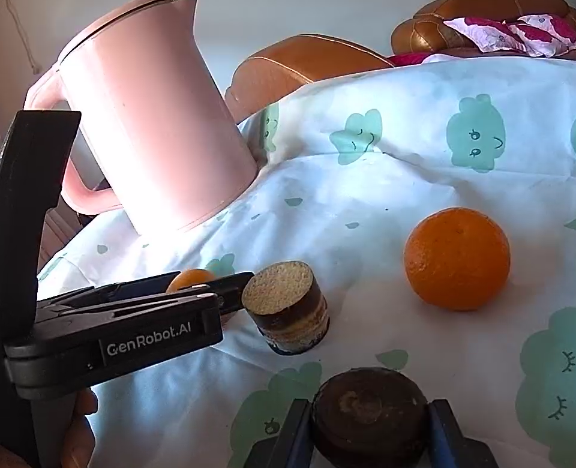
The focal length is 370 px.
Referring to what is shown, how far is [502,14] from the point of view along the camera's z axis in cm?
205.0

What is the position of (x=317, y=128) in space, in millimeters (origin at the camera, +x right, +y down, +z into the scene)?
(23, -94, 319)

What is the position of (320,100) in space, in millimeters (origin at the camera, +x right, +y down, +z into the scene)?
(24, -123, 322)

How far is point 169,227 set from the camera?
333mm

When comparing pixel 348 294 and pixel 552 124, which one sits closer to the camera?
pixel 348 294

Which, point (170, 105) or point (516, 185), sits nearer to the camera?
point (516, 185)

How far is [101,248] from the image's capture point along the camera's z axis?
0.361 meters

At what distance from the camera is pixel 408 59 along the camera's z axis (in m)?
1.257

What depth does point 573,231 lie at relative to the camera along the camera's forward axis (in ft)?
0.477

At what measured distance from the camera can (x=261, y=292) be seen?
16.3cm

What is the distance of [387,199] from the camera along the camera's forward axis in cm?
23.3

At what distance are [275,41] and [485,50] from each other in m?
1.250

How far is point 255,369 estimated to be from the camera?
0.541 feet

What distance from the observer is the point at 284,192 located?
0.286 metres

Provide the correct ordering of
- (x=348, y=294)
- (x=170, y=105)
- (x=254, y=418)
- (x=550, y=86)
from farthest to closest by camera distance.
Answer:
(x=170, y=105)
(x=550, y=86)
(x=348, y=294)
(x=254, y=418)

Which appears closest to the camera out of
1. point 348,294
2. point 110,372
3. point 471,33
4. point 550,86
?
point 110,372

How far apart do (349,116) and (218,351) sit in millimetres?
219

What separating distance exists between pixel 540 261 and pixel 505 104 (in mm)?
137

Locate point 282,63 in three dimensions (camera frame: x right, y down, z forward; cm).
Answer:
(-4.3, -57.8, 115.8)

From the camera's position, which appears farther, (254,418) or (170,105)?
(170,105)

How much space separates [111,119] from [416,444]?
315 mm

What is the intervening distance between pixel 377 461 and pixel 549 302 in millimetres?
101

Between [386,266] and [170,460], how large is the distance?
0.145 meters
